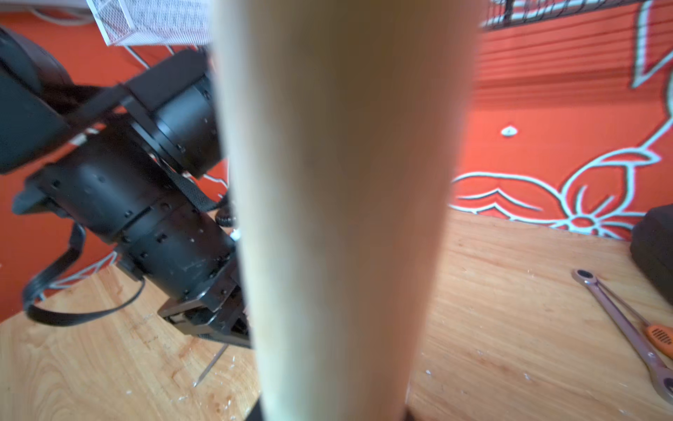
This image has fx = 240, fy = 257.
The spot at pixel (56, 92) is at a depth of 5.3 inches.
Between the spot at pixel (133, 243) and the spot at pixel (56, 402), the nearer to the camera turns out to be the spot at pixel (133, 243).
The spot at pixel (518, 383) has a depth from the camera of 8.3 inches.
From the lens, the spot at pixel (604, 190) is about 13.7 inches away.
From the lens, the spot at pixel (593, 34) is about 11.6 inches away.
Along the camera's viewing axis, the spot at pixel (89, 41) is 16.9 inches out.
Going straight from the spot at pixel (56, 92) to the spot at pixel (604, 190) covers 23.8 inches.
